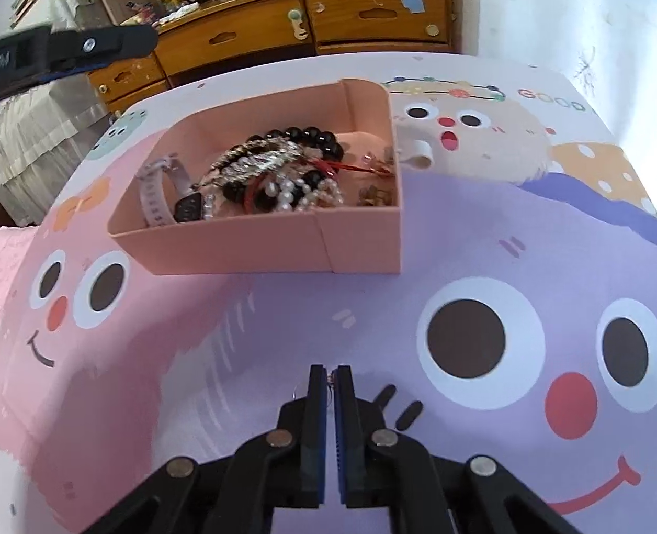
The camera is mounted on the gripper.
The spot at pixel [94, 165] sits thirteen inches from the camera.
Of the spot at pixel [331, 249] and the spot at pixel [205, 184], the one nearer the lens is the spot at pixel [331, 249].
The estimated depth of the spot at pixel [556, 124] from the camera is nine inches.
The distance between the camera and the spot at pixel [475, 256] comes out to six inches.
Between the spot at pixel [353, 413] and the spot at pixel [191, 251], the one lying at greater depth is the spot at pixel [191, 251].
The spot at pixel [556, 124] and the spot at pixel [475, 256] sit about seven inches from each other.
